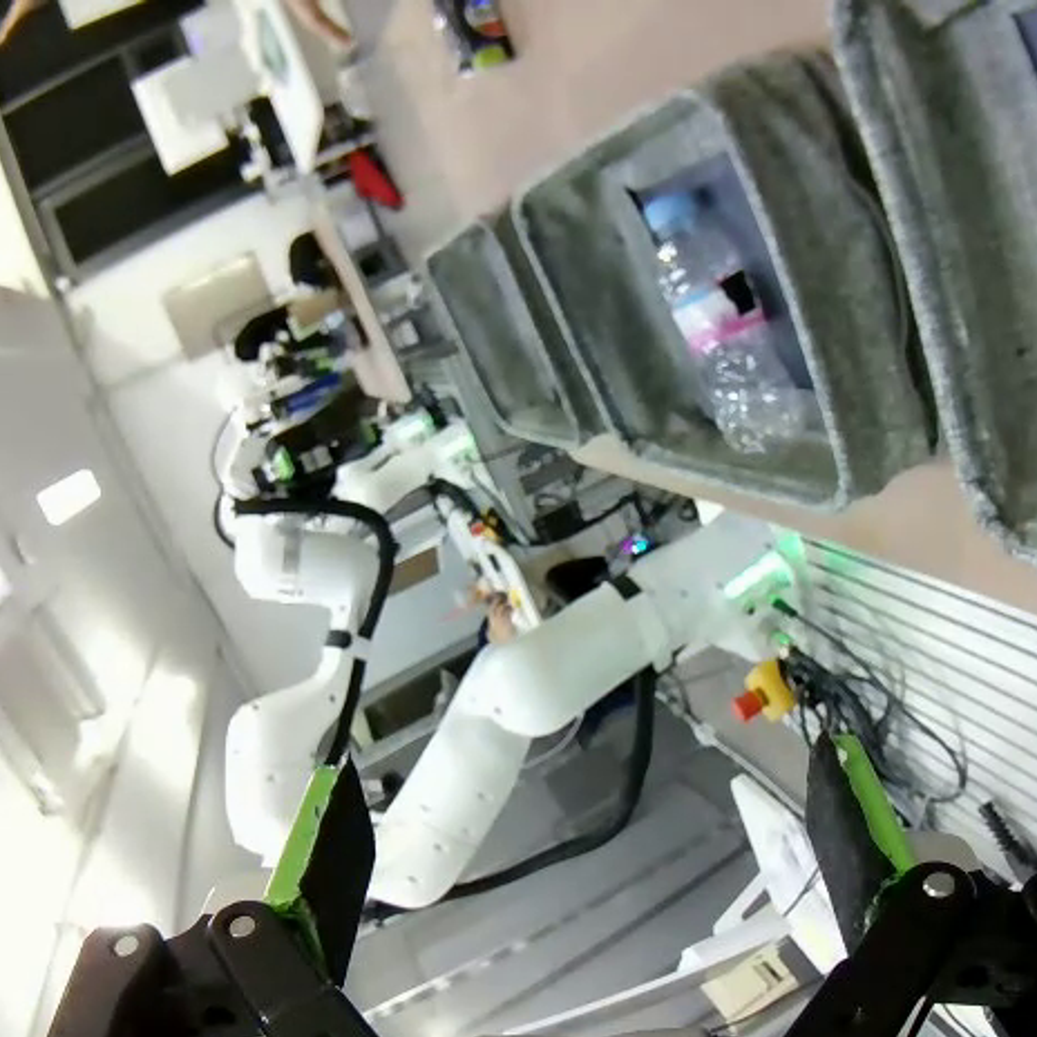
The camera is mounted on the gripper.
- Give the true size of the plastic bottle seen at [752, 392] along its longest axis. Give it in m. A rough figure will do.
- 0.17m
